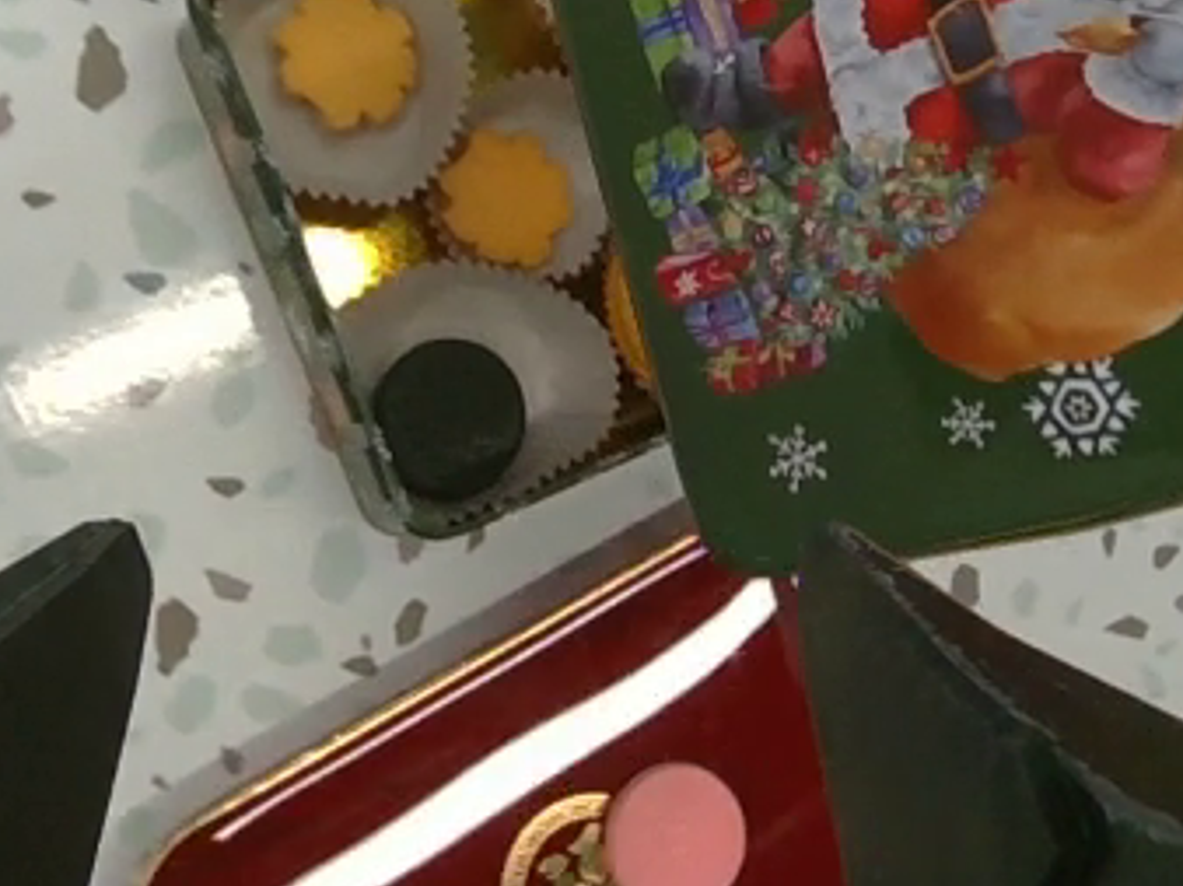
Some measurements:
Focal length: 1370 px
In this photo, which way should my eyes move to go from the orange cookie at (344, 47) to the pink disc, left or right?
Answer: Right.
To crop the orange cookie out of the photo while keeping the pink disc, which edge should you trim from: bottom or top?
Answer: Top.
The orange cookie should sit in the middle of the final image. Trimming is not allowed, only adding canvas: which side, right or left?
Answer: Left.
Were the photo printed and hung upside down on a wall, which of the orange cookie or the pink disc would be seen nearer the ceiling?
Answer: The pink disc.
